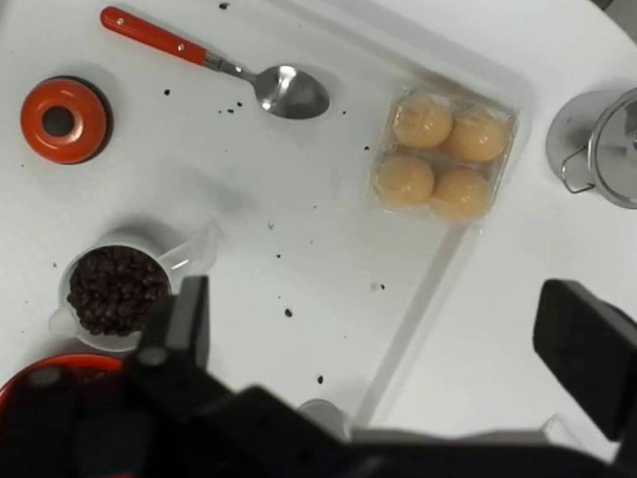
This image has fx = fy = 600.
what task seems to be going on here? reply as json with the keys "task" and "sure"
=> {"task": "handling or scooping dark beans", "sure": false}
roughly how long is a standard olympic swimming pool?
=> an olympic pool is 50 metres long.
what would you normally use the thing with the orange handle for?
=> scooping, stirring or eating food
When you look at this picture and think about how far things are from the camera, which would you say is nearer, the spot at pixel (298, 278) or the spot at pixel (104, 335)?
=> The spot at pixel (104, 335)
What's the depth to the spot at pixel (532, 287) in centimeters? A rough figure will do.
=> 61 centimetres
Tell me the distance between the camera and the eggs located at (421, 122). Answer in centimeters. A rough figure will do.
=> 49 centimetres
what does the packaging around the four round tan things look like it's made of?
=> it looks like thin clear plastic.
